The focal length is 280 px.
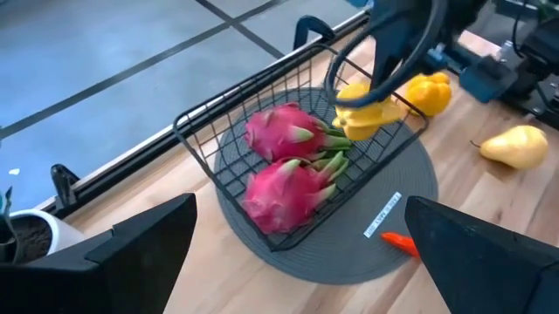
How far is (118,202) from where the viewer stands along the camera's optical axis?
17.01 inches

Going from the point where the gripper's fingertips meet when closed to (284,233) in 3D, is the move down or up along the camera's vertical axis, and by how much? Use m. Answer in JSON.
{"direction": "down", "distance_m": 0.089}

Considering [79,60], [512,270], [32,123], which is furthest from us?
[79,60]

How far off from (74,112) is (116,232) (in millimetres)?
2090

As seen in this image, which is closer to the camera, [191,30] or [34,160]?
[34,160]

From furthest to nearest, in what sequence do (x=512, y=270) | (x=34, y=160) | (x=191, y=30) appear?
(x=191, y=30)
(x=34, y=160)
(x=512, y=270)

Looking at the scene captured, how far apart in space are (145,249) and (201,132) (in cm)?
46.0

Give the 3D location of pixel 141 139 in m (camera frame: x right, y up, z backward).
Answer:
(-0.818, 0.119, -1.643)

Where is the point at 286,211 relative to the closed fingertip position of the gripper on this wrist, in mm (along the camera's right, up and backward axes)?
(-3, -46, -243)

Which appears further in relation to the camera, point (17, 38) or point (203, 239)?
point (17, 38)

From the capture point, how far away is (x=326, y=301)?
37.3 centimetres

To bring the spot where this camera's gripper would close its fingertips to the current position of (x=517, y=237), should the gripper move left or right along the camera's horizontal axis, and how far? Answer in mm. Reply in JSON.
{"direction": "right", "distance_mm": 52}

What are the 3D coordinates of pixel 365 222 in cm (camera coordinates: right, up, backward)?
(12.9, -9.7, -43.3)

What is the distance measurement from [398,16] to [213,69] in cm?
191.3

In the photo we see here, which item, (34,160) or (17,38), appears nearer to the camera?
(34,160)

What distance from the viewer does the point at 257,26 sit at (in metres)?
2.310

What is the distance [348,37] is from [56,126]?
5.867ft

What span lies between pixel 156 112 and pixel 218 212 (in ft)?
5.069

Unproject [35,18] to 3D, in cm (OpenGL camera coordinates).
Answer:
(-194.6, 111.5, -221.7)

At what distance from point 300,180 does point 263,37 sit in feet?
6.950

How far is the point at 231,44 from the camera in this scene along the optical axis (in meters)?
2.165

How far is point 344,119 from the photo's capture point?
36.1 centimetres

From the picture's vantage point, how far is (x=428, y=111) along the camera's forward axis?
21.18 inches

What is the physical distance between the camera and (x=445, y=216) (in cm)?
8.6

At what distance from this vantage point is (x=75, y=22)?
2224 mm

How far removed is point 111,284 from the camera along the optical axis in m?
0.059

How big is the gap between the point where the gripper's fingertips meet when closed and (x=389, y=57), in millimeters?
237
